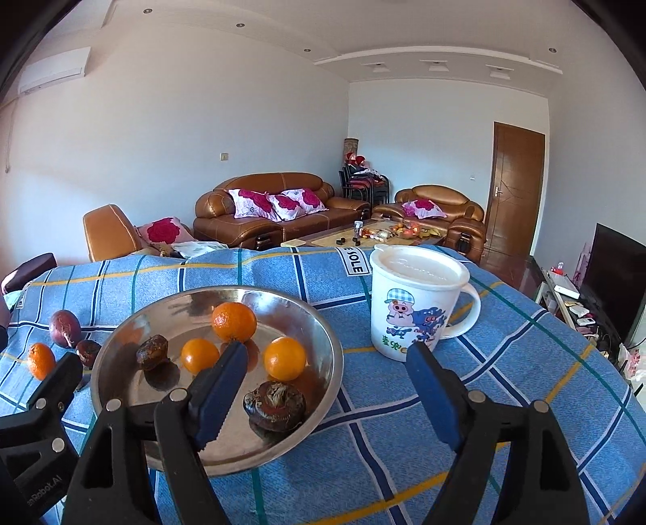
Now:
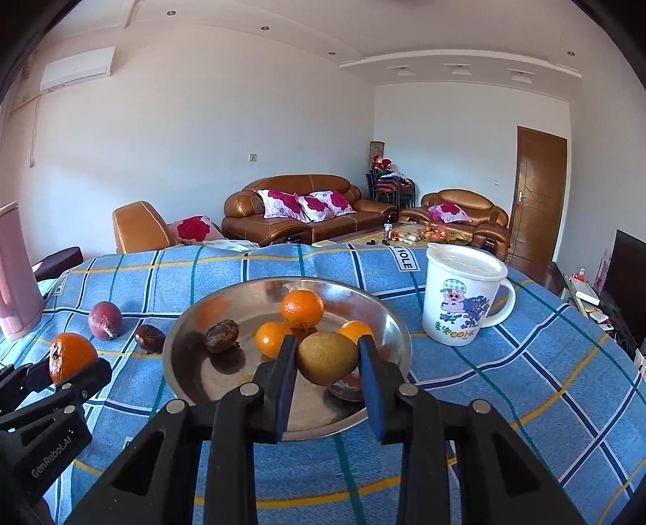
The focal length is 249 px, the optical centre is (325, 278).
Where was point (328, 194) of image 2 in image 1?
[300, 192]
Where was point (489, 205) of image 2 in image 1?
[465, 200]
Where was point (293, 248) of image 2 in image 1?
[233, 254]
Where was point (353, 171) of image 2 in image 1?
[327, 169]
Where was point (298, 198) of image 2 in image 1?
[268, 197]
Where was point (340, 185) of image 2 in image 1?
[312, 183]
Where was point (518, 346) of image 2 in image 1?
[484, 361]
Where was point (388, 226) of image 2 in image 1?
[358, 224]
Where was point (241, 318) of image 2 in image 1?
[173, 333]
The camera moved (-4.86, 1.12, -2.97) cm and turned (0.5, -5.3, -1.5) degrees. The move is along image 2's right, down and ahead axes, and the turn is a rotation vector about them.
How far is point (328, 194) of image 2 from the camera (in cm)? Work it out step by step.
Match in image 1: (300, 192)
Lens distortion: small
With the camera's turn undone = (300, 192) rotated by (-0.5, 5.3, 1.5) degrees = (325, 194)
Parallax in x = 325 - 328 = -3 px, too small to triangulate
Depth by eye ~ 293.7 cm
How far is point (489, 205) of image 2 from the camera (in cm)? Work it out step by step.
Match in image 1: (465, 200)
Lens distortion: too large to triangulate
Depth by eye ~ 289.4 cm
